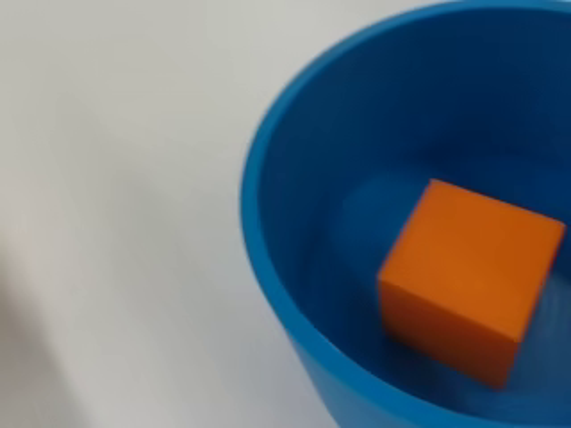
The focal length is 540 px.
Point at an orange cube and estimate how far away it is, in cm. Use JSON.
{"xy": [468, 277], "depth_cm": 19.9}
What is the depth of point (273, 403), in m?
0.248
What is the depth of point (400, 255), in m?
0.209
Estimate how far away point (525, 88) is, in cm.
24.4
